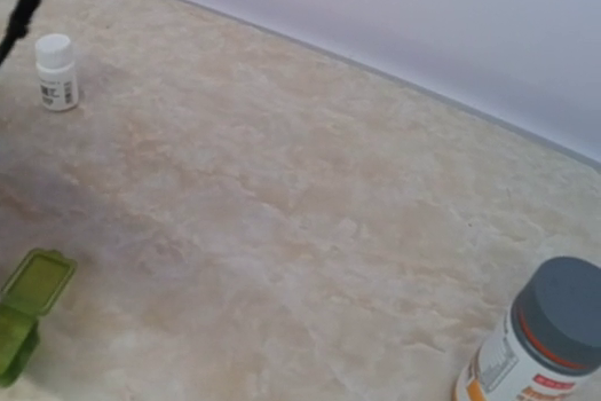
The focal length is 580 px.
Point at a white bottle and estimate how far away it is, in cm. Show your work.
Location: (55, 67)
Edge pixels: (52, 35), (61, 110)
Apparent size = √((61 − 52)² + (110 − 35)²) = 76 px
Real size ≈ 6.3 cm
Distance from the camera = focal length × real size ÷ apparent size = 580 × 6.3 ÷ 76 = 48.1 cm
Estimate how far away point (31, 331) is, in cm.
27.8
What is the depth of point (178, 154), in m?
0.454
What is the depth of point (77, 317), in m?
0.338
